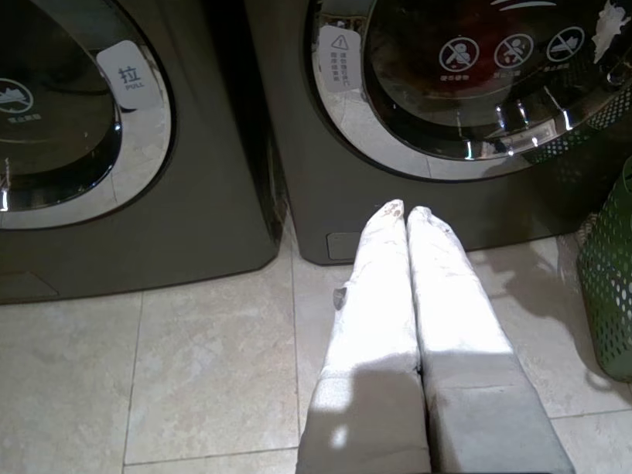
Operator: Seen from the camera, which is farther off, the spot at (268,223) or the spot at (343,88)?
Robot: The spot at (268,223)
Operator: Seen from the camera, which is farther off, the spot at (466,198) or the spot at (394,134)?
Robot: The spot at (466,198)
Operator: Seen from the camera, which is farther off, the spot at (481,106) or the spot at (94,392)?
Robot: The spot at (94,392)
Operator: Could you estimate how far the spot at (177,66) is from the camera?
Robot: ~67.7 centimeters
